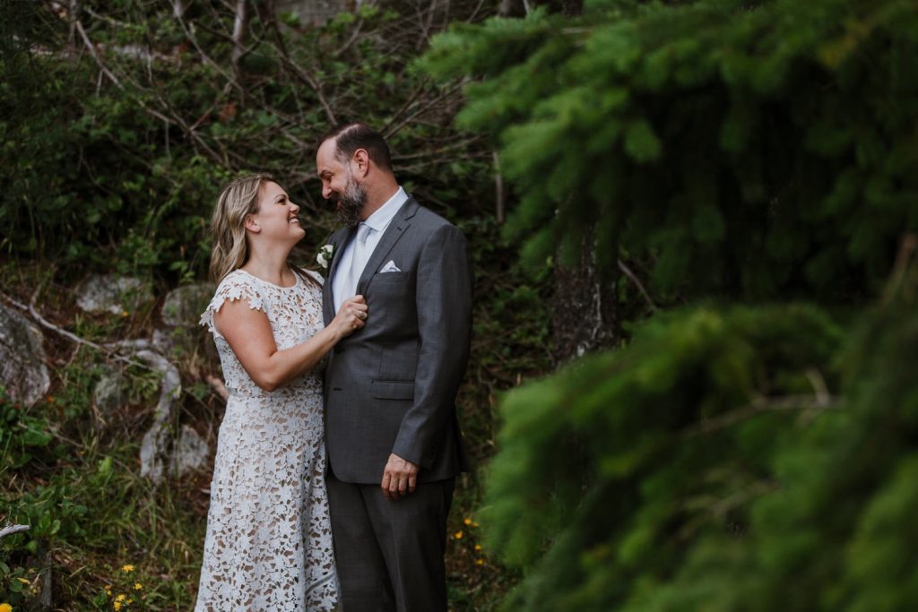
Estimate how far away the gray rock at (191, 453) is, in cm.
510.9
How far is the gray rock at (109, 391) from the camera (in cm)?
518.8
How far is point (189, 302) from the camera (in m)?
5.57
